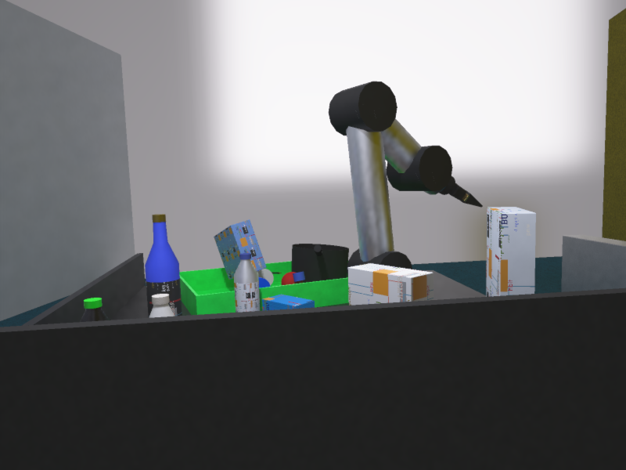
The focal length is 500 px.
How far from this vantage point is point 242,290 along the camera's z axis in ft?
4.232

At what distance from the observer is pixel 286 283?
1.598 m

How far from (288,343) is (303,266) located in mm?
1142

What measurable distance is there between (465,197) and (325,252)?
52.3 cm

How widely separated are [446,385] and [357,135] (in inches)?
27.40

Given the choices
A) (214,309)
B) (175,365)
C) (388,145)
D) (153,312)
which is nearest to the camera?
(175,365)

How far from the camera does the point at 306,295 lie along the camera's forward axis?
1437 mm

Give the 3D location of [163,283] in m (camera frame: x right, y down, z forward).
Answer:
(-0.337, 0.109, 1.125)

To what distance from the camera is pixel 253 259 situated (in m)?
1.451

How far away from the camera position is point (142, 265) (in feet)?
5.955

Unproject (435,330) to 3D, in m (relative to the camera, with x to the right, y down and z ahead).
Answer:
(0.134, 0.105, 0.544)

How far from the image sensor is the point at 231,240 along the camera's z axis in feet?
4.849

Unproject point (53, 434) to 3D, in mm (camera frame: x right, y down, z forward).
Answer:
(-263, 202, 504)

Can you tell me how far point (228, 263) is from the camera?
1.586 metres

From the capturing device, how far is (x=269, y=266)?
1801 mm

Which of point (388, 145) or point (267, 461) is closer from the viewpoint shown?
point (267, 461)

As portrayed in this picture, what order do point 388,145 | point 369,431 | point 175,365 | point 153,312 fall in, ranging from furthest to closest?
point 388,145
point 153,312
point 369,431
point 175,365

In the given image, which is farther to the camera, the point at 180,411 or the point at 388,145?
the point at 388,145

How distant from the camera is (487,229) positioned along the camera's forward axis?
1.060m

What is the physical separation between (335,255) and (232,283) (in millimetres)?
385

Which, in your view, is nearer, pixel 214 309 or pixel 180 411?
pixel 180 411

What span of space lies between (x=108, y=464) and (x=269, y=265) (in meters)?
1.294

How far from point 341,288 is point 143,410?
1001mm
